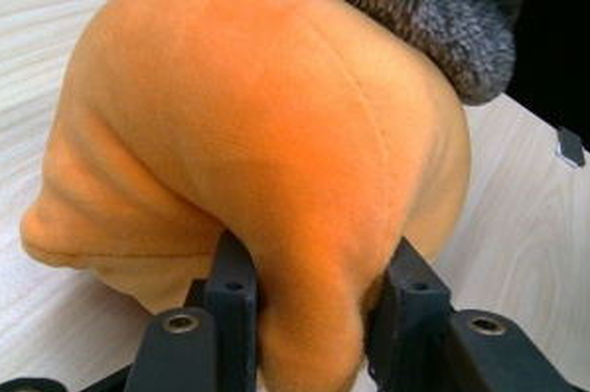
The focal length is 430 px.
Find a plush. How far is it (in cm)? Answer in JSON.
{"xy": [259, 117], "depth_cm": 7.0}
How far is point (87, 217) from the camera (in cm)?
9.8
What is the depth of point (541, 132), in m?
0.358
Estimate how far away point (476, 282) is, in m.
0.228
